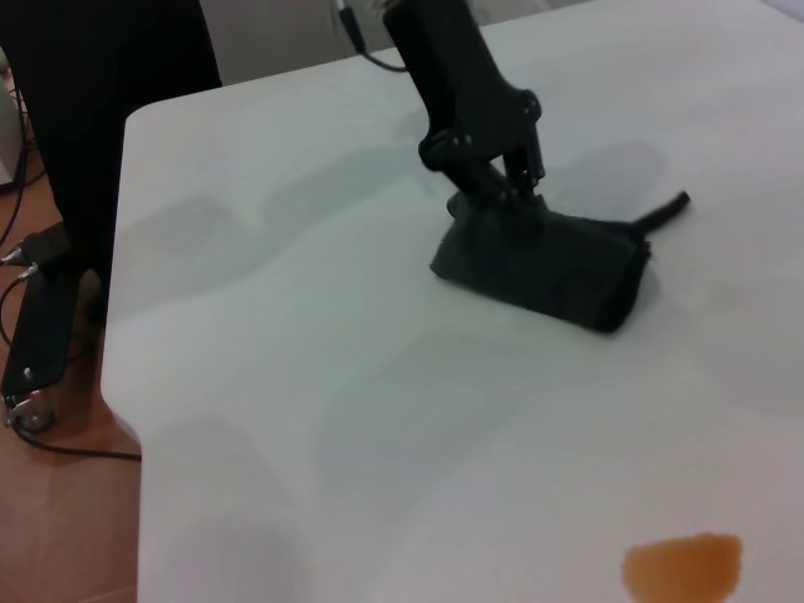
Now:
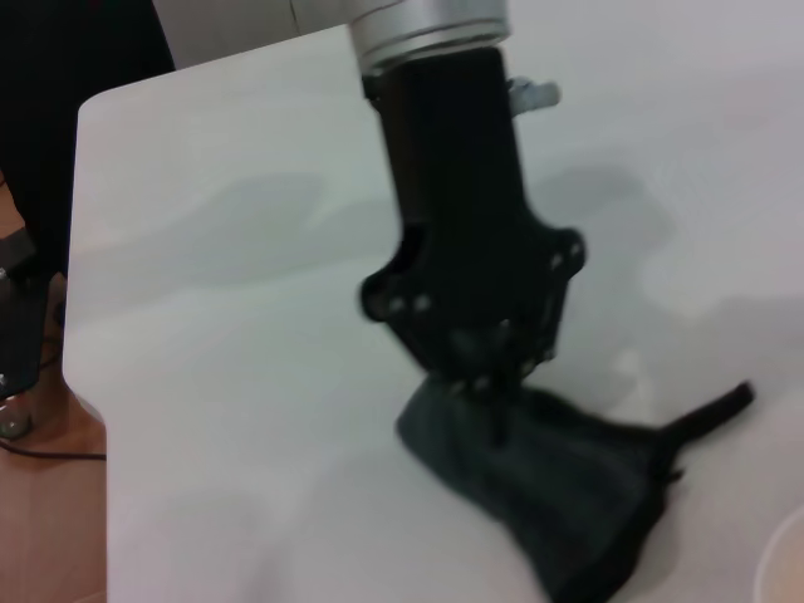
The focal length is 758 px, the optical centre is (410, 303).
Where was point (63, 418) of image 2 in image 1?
[86, 416]
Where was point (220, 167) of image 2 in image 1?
[263, 186]
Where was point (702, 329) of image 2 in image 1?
[745, 384]
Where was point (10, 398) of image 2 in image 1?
[35, 392]
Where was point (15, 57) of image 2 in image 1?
[62, 58]
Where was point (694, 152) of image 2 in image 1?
[740, 198]
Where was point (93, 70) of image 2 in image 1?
[138, 76]
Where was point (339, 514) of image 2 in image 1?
[370, 552]
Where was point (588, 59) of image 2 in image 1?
[635, 96]
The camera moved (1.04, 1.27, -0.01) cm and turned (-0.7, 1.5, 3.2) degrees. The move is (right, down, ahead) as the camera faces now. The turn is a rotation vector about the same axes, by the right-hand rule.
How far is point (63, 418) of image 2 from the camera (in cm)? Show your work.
In image 1: (86, 416)
Lens distortion: small
Corrected for the turn = (86, 416) rotated by (0.7, -1.5, -3.2) degrees = (70, 426)
Shift in y = 426 - 418 = 8 px, too small to triangulate
Depth ≈ 137.5 cm
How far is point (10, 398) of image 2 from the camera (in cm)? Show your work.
In image 1: (35, 392)
Lens distortion: small
Corrected for the turn = (35, 392) rotated by (0.7, -1.5, -3.2) degrees = (16, 405)
Shift in y = 405 - 398 = 7 px, too small to triangulate
Depth ≈ 136.3 cm
